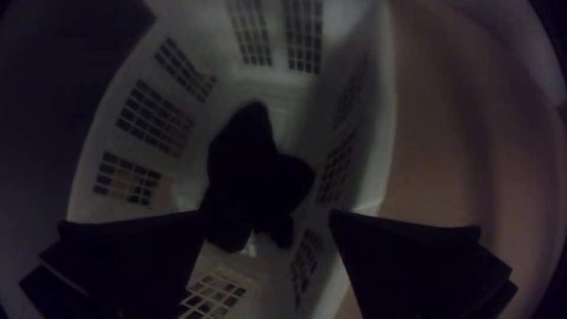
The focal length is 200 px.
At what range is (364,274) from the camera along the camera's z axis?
2.75 inches

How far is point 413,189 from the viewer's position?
323 mm

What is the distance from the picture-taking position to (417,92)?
0.36 meters

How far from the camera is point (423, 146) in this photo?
335 mm

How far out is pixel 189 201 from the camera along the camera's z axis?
1.375 ft

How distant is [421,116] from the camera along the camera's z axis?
0.35m

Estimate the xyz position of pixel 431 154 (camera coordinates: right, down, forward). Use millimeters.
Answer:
(339, -19, 327)

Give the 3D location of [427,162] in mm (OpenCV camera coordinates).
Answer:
(326, -1, 327)

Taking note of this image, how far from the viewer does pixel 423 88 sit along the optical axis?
0.36m

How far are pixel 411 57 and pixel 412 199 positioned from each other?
1.195 ft

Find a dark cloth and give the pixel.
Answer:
[253,171]

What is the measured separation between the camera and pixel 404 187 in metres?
0.33

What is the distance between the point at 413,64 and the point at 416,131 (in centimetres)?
19.5
